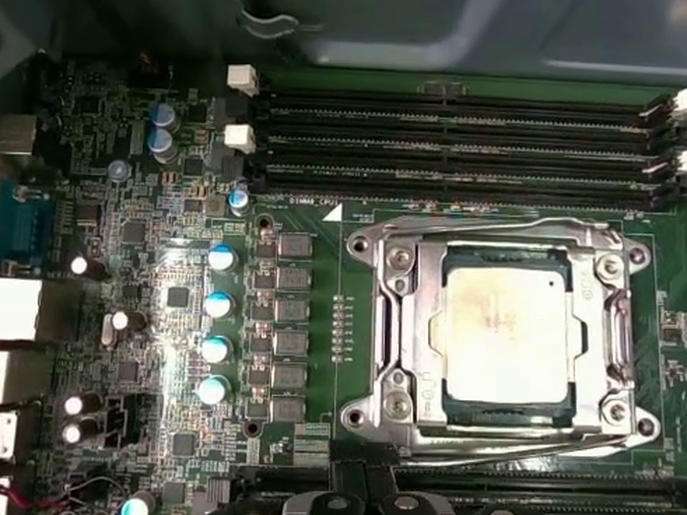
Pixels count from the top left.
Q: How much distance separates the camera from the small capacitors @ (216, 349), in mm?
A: 169 mm.
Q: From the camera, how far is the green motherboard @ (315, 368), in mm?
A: 178 mm.
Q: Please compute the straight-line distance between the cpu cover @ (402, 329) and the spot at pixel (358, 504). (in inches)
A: 3.0 in.
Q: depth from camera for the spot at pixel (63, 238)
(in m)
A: 0.180 m.
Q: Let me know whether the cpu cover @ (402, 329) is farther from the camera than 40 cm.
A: No.
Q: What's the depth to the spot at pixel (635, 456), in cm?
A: 18.0 cm.
